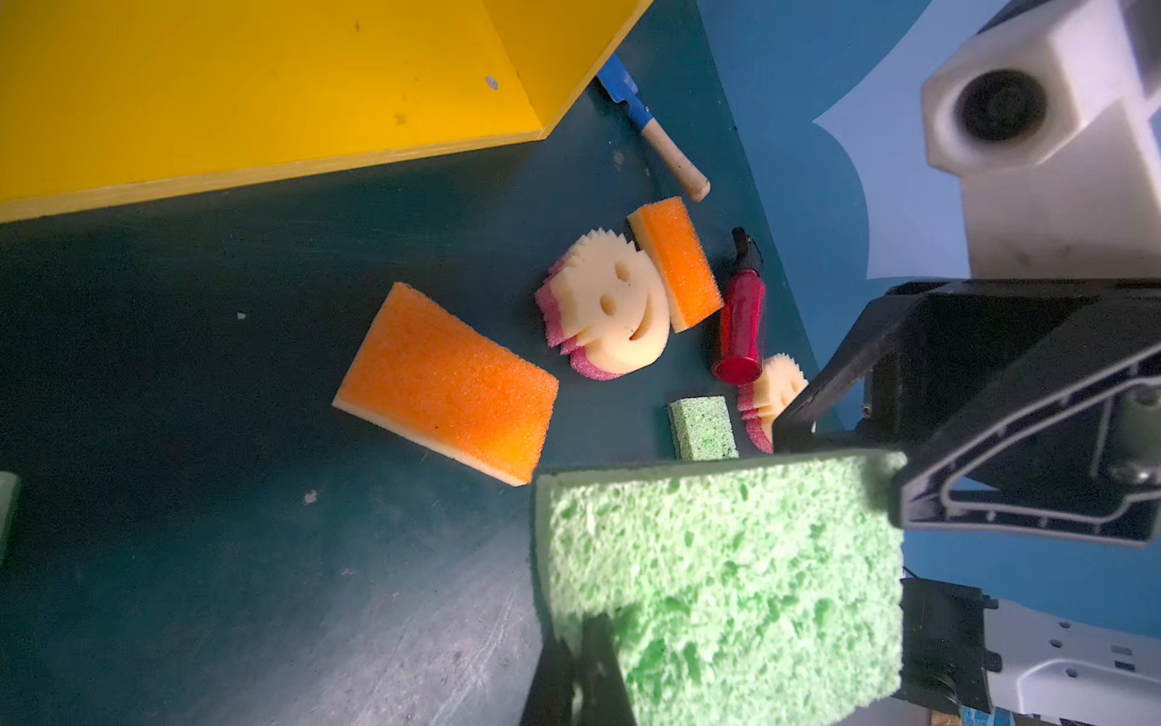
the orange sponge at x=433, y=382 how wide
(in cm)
6.7
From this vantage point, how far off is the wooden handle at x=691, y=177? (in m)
0.420
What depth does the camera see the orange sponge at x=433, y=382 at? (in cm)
22.3
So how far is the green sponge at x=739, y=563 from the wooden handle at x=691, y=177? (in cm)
41.5
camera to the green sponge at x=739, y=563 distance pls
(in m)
0.104
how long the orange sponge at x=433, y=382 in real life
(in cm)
11.4
